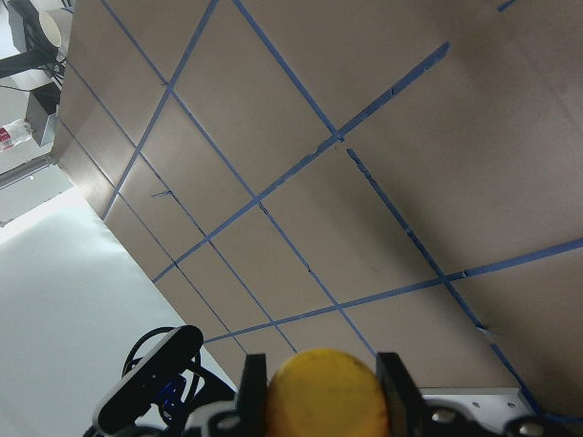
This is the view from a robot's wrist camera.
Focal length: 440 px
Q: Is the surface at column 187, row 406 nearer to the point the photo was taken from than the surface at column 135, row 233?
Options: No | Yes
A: Yes
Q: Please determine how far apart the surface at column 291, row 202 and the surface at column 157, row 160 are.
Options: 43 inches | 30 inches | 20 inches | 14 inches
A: 14 inches
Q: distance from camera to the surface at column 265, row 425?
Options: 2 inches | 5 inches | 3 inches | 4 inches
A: 5 inches
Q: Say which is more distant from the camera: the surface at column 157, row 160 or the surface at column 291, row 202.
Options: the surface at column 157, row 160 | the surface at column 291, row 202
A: the surface at column 157, row 160
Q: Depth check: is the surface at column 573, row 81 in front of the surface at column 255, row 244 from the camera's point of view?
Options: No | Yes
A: Yes
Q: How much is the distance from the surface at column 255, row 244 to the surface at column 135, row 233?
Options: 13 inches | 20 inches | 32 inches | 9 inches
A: 20 inches
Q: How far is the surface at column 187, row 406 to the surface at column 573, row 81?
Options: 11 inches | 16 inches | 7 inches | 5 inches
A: 16 inches
